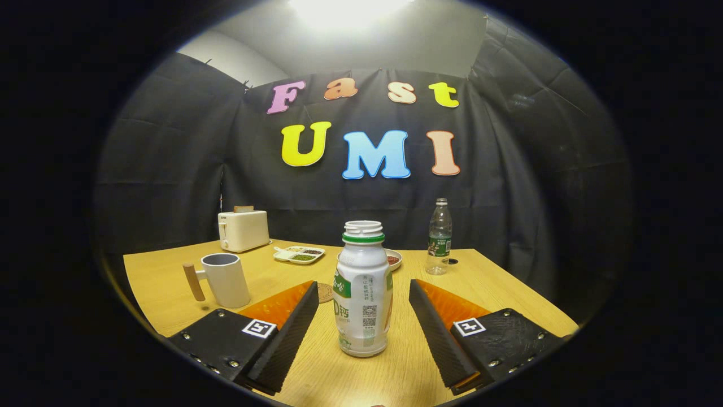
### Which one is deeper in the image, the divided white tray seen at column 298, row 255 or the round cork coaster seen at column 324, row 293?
the divided white tray

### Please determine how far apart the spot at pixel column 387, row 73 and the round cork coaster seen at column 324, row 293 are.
~51.9 in

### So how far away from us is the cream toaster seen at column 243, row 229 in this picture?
~23.3 in

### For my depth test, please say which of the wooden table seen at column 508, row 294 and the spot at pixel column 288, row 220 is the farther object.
the spot at pixel column 288, row 220

